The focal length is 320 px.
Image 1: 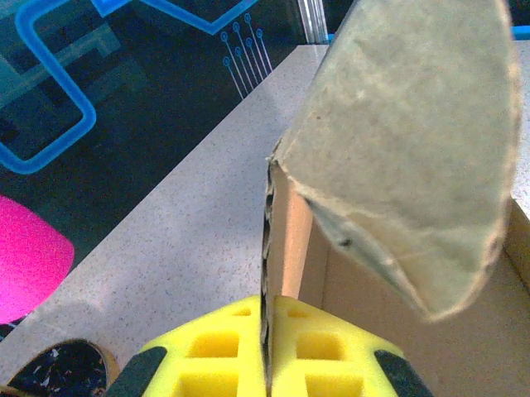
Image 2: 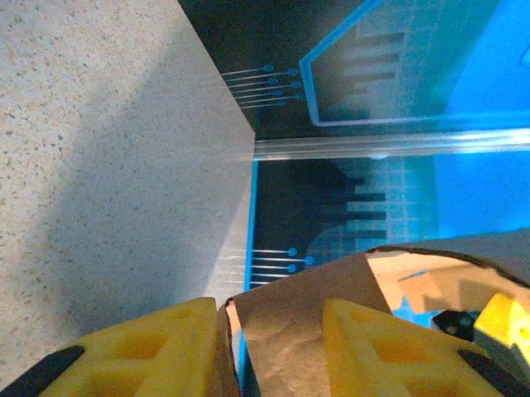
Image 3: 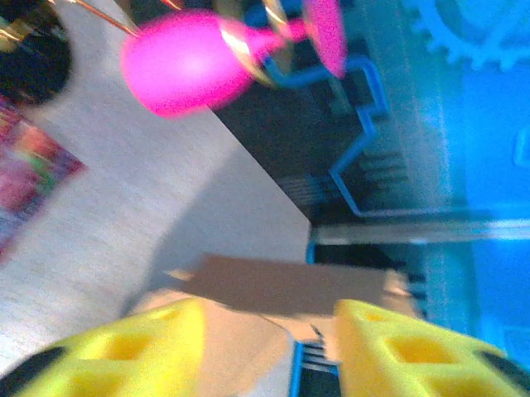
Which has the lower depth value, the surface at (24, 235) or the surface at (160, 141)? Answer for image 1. surface at (24, 235)
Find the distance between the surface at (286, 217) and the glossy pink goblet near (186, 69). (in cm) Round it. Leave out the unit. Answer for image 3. 59
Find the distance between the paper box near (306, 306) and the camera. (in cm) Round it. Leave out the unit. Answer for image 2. 13
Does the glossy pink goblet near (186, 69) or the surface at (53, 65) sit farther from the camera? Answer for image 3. surface at (53, 65)
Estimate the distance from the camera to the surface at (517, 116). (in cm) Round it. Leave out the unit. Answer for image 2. 64
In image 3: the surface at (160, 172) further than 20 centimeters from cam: Yes.
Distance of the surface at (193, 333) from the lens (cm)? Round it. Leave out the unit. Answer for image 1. 7
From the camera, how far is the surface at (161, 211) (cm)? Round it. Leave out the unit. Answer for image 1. 51
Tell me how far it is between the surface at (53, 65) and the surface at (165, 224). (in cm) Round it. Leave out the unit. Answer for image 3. 24
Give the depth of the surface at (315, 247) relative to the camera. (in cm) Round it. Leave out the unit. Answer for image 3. 98
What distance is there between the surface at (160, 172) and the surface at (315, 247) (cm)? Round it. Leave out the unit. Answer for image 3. 62
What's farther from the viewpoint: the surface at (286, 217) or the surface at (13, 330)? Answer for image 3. surface at (286, 217)
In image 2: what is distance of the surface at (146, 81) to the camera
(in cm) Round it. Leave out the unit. 35
